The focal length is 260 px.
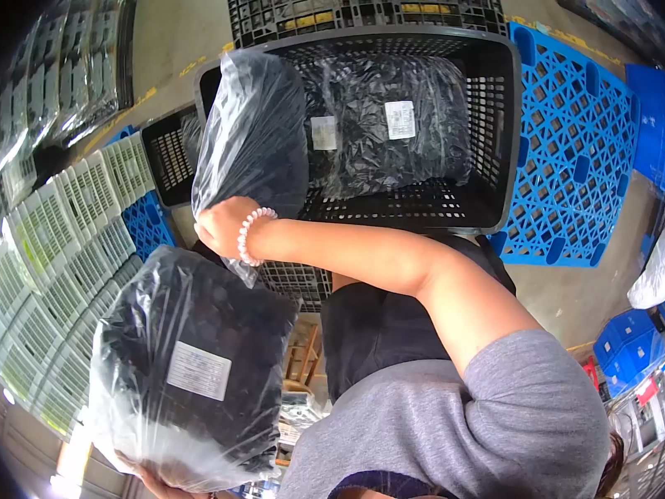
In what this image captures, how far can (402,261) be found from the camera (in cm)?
26.5

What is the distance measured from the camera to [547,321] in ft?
4.968

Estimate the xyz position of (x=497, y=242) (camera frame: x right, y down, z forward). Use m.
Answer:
(0.836, -0.045, 1.115)

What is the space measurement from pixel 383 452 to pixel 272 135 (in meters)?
0.421

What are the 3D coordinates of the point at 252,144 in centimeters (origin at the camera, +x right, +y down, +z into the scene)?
(-11.6, -14.9, 33.2)

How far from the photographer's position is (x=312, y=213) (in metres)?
0.543

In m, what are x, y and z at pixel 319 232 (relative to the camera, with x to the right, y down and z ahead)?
(-0.014, -0.018, 0.281)

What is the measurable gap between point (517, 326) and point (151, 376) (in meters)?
0.401

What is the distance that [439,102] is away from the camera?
1.448ft

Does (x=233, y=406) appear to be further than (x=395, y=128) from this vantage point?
No

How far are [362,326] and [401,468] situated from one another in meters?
0.345

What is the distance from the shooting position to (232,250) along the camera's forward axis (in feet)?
0.909

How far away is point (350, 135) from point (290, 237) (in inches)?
12.62

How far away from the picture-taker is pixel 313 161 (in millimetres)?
582

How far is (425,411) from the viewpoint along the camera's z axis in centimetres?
16.2

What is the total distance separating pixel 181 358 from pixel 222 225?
17.8 cm

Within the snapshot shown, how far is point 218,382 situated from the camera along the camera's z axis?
0.278 meters

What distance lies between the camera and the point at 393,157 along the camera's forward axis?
1.683ft

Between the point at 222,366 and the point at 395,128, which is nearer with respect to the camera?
the point at 222,366

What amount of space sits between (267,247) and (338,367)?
0.979 feet
